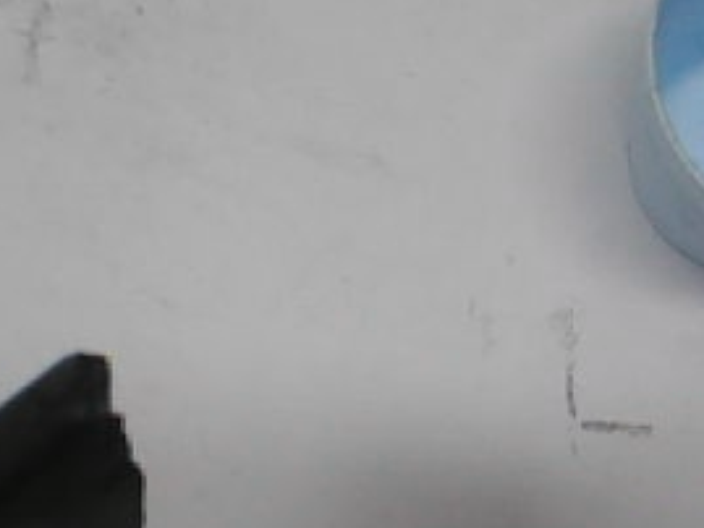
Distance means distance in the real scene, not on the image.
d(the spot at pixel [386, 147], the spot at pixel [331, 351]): 5.2 centimeters
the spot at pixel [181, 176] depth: 31.6 centimeters
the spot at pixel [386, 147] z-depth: 31.6 centimeters
